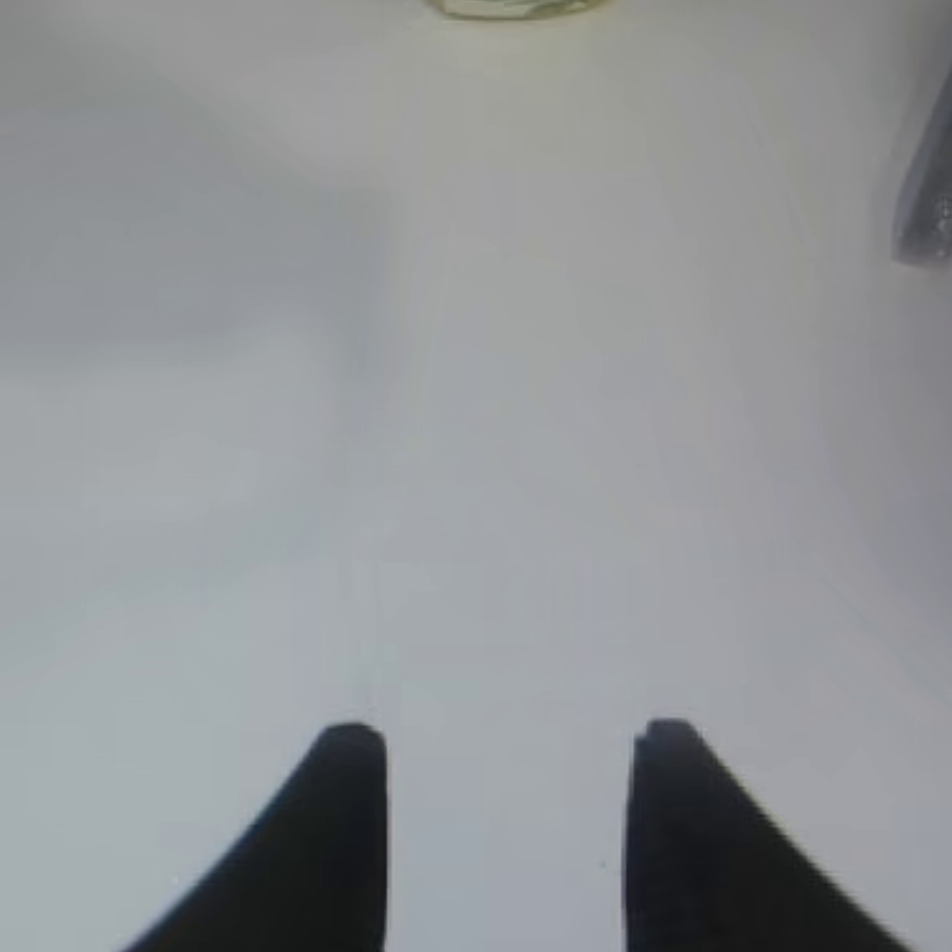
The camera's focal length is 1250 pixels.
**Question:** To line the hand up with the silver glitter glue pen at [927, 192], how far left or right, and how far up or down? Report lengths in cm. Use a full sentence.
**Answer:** Relative to where the gripper currently aims, the silver glitter glue pen lies 11.2cm right and 2.8cm up.

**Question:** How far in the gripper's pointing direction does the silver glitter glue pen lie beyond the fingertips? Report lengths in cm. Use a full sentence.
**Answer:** Along where the gripper points, the separation between its tips and the silver glitter glue pen is 23.5cm.

